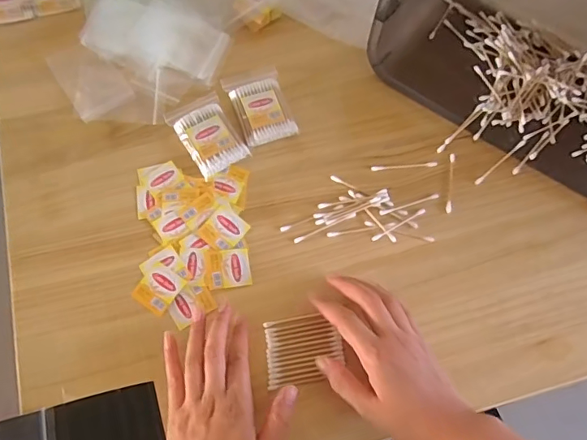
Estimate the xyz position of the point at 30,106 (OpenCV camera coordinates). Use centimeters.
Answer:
(-29.6, -12.8, 52.9)

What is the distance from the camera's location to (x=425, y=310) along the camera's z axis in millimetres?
493

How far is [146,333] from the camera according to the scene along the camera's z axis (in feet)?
1.51

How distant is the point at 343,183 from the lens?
1.736 feet

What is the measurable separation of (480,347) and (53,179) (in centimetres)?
46.9

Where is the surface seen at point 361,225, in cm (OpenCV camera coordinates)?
(7.0, 0.5, 51.0)

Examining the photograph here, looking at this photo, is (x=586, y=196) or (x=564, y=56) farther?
(x=564, y=56)

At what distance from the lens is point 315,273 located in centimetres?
48.7

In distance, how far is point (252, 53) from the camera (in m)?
0.58

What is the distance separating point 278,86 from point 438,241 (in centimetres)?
24.6

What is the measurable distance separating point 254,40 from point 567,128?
0.37 meters

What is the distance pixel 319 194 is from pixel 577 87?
1.075 feet

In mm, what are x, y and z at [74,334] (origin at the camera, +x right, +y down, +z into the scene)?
(-211, 110, 454)

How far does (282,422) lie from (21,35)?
53.0cm

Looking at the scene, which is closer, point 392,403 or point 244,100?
point 392,403

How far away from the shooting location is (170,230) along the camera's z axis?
495 millimetres

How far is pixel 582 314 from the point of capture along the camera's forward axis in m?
0.50

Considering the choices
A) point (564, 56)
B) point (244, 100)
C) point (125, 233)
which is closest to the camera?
point (125, 233)

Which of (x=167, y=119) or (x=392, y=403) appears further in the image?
(x=167, y=119)

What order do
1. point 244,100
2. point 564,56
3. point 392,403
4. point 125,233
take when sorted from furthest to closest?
1. point 564,56
2. point 244,100
3. point 125,233
4. point 392,403

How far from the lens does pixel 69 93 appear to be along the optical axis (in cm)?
54.4

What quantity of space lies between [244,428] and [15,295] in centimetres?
26.0

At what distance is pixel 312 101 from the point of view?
55.6 cm
